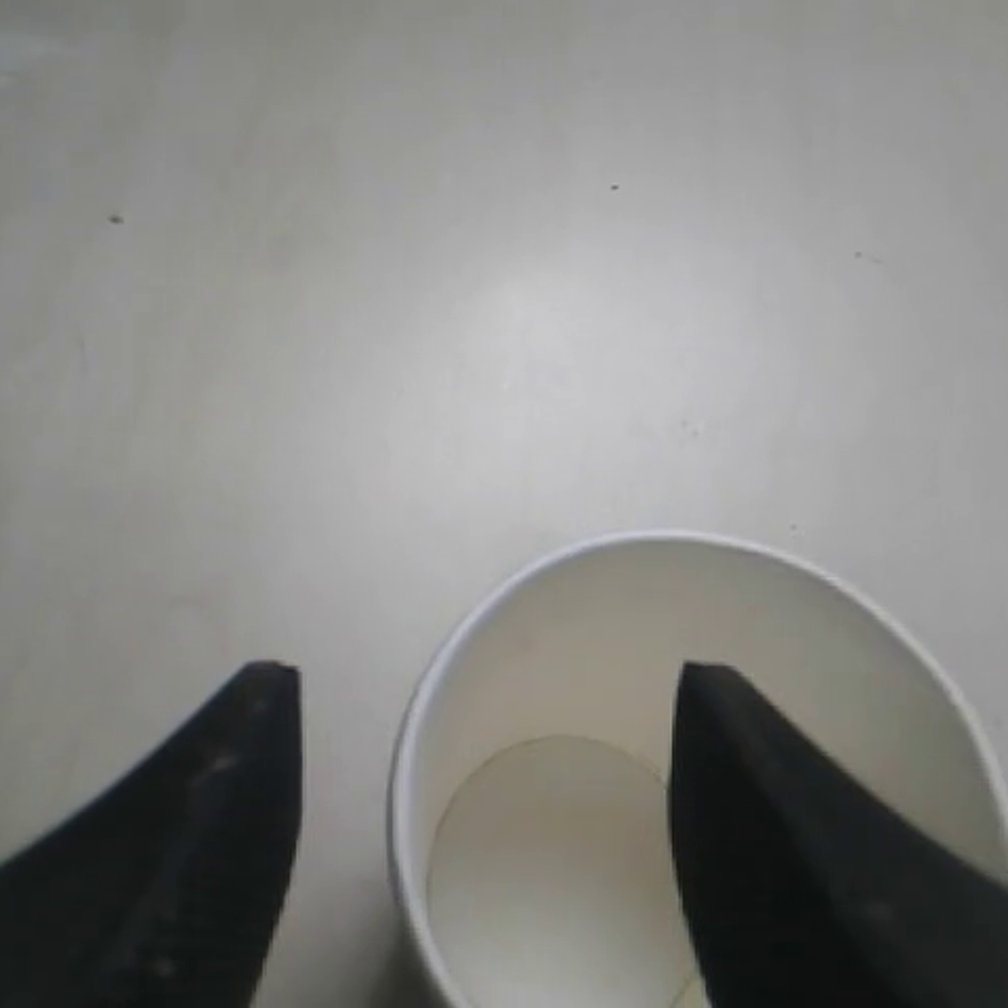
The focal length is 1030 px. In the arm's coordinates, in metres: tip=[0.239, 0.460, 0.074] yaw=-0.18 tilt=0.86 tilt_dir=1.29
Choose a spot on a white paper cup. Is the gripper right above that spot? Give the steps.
White paper cup: at (565, 841)
Spot straight below the gripper: (433, 843)
Error right in the image ≈ 0.025 m
Error up in the image ≈ 0.002 m
Image right, in the arm's axes = (cos(yaw), sin(yaw)) = (cos(-0.18), sin(-0.18)) = (0.984, -0.179)
Image up, in the arm's axes = (-sin(yaw), cos(yaw)) = (0.179, 0.984)
Move = error right × image right + error up × image up = 0.025 × (0.984, -0.179) + 0.002 × (0.179, 0.984) = (0.025, -0.003) m
New position = tip + move = (0.239, 0.460) + (0.025, -0.003) = (0.264, 0.457) m
Length of the move = √(0.025² + (-0.003)²) = 0.025 m
Lined up (within 0.02 m)? 0.025 ≥ 0.02, so no
